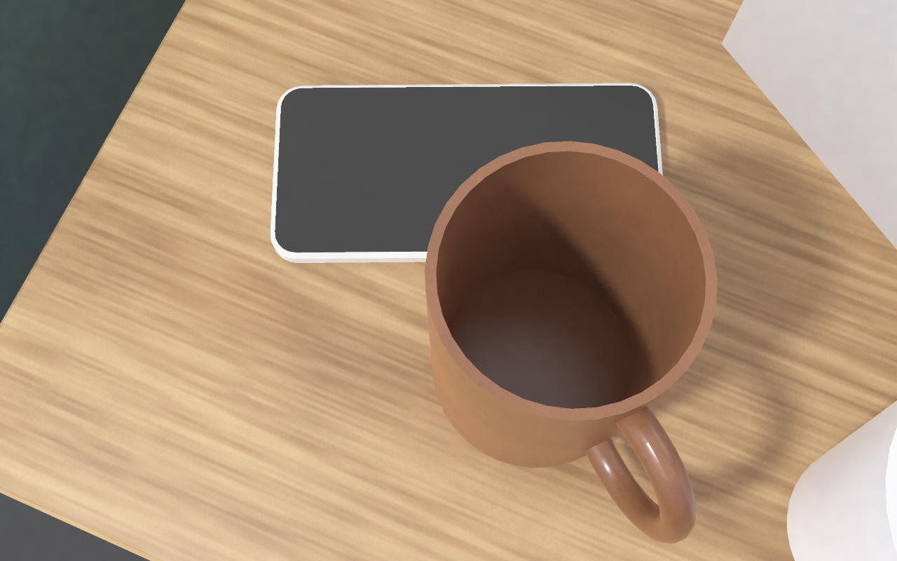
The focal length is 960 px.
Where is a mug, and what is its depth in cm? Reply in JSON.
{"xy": [571, 317], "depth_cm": 35.9}
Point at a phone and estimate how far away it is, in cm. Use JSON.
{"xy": [418, 153], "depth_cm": 37.5}
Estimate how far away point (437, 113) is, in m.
0.380
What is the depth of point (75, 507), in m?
0.343
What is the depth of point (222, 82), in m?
0.393
